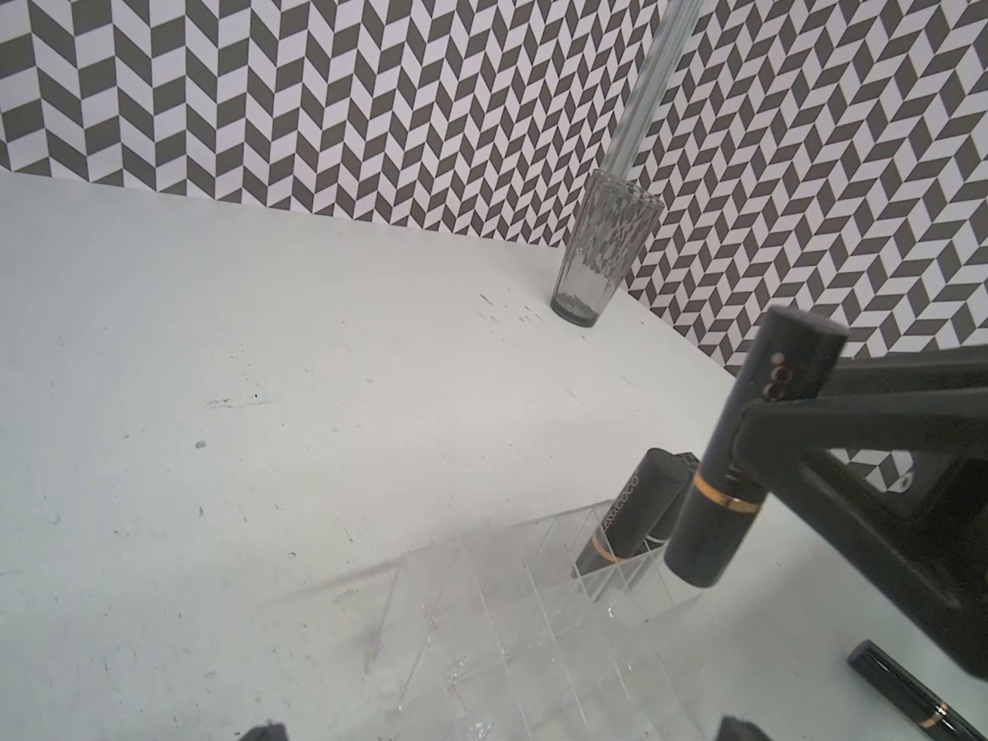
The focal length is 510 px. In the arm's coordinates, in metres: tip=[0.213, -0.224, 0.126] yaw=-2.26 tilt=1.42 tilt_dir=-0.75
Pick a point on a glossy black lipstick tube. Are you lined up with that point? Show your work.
Glossy black lipstick tube: pixel (716, 521)
Where the gripper would land if lowered straight down: below the image
Offset right in the image ~ 0.075 m
Offset up in the image ~ 0.068 m
Image right, in the arm's axes = (cos(yaw), sin(yaw)) = (cos(-2.26), sin(-2.26)) = (-0.636, -0.772)
Image up, in the arm's axes = (-sin(yaw), cos(yaw)) = (0.772, -0.636)
Move = offset right * image right + offset up * image up = 0.075 * (-0.636, -0.772) + 0.068 * (0.772, -0.636) = (0.005, -0.101) m
New position = tip + move = (0.213, -0.224) + (0.005, -0.101) = (0.218, -0.325) m
Distance to move = sqrt(0.005**2 + (-0.101)**2) = 0.101 m
Lined up (within 0.02 m)? 0.101 >= 0.02, so no
